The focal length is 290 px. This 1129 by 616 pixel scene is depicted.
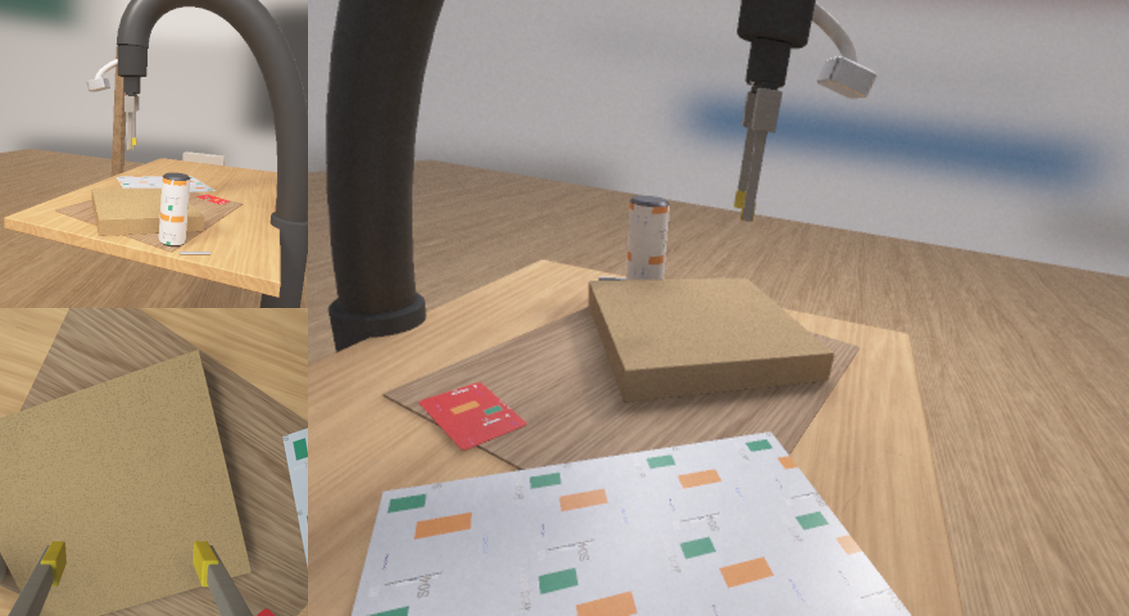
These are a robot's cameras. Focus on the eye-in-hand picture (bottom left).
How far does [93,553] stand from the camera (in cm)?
27.9

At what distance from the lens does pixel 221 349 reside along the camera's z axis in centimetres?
28.3

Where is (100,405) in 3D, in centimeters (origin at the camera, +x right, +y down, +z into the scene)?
(-4.7, -4.9, 24.5)

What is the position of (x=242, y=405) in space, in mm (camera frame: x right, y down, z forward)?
(85, -56, 296)

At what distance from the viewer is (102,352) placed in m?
0.268

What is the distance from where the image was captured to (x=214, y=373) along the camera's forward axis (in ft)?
0.936

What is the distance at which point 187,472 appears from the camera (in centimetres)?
27.0

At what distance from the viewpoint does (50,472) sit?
0.834 feet

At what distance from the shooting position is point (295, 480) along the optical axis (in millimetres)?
323

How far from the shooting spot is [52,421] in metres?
0.244

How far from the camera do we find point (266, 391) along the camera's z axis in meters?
0.299

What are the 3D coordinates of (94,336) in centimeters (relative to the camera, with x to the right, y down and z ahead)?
(-5.5, -11.4, 26.4)
